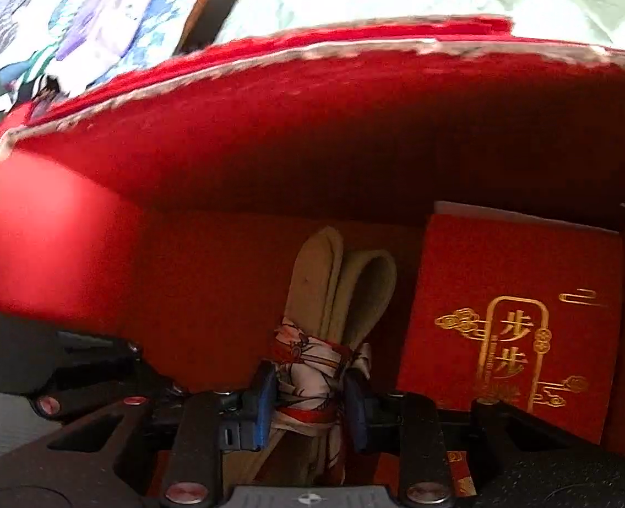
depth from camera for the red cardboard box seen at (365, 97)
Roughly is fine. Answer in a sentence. The camera is 0.10 metres from the red cardboard box seen at (365, 97).
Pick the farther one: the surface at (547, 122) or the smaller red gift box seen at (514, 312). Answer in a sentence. The smaller red gift box seen at (514, 312) is further away.
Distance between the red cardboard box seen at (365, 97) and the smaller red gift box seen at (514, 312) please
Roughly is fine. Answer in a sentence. My estimate is 0.09 metres.
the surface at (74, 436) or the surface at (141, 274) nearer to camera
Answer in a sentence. The surface at (74, 436) is closer.
